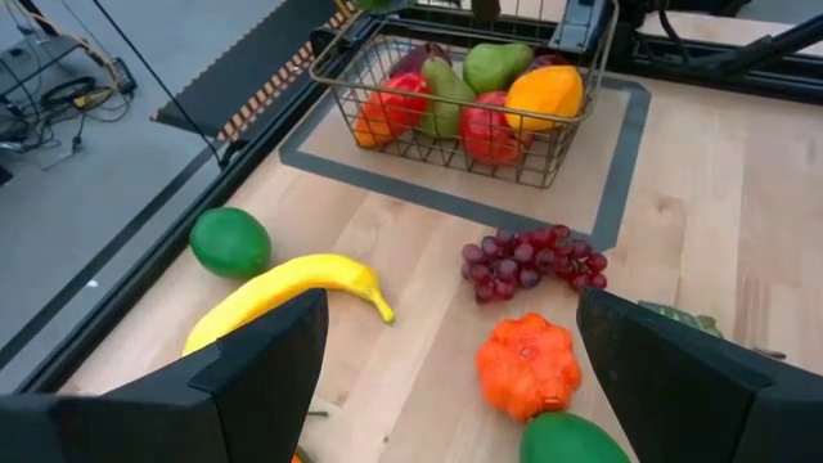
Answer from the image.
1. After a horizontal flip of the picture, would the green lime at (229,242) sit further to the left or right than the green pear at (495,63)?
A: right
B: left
A
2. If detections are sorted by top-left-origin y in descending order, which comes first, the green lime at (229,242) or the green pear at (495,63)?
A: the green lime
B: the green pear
A
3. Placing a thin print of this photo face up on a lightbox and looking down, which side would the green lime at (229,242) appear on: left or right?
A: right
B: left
B
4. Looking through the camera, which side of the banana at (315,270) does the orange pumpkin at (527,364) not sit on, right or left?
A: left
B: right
A
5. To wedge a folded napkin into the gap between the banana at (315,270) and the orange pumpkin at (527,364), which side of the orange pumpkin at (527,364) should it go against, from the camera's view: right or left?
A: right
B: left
B
